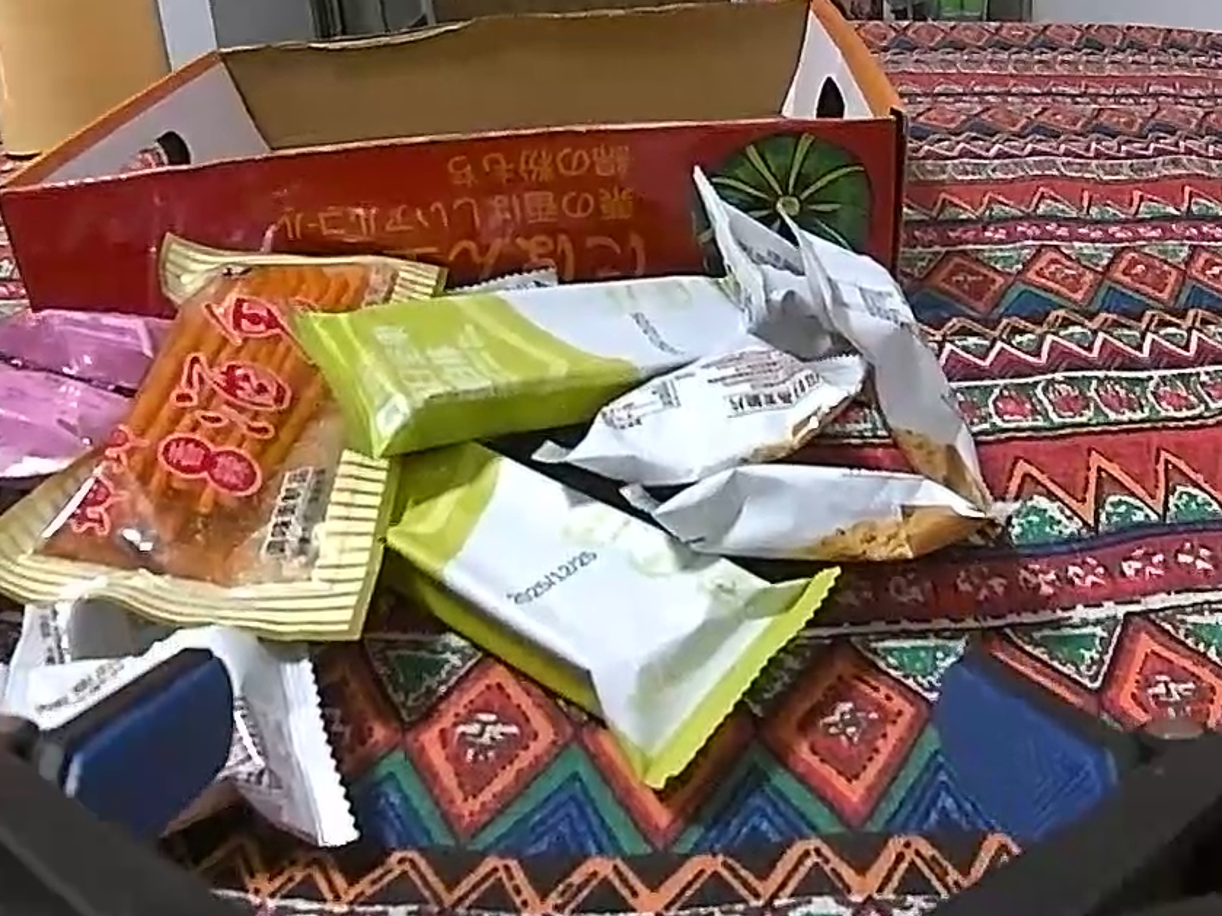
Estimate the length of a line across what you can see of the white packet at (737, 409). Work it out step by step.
Real span ~ 6.7 cm
Edge pixels: (592, 473), (858, 357)
Span in the image = sqrt((858 - 592)**2 + (473 - 357)**2) = 290 px
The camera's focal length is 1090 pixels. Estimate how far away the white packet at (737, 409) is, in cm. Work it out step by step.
Distance = focal length * real span / span in the image = 1090 * 6.7 / 290 = 25.2 cm
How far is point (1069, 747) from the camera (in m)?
0.095
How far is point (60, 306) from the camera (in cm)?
38.1
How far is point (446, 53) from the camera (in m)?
0.542
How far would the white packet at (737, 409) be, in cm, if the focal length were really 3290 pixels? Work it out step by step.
Distance = focal length * real span / span in the image = 3290 * 6.7 / 290 = 76.0 cm
